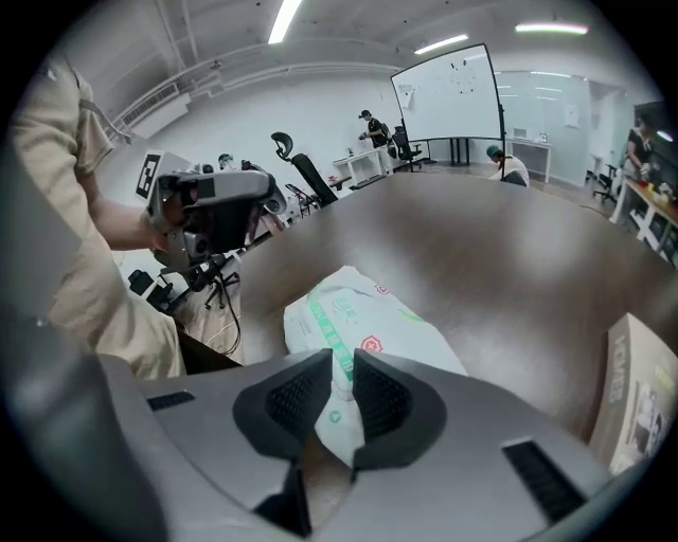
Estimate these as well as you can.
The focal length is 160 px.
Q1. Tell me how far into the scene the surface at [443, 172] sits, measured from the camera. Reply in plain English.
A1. The estimated depth of the surface at [443, 172] from the camera is 294.3 centimeters.

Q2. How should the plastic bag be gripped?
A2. Gently, pinching a loose fold

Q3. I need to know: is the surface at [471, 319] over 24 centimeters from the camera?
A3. No.

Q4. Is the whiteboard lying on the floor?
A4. No, it is standing upright.

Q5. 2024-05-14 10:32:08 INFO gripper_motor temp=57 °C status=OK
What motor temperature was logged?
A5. 57 °C

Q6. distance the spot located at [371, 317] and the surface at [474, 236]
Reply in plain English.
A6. From the spot located at [371, 317] to the surface at [474, 236] it is 23.7 centimeters.

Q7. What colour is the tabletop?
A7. Dark brown

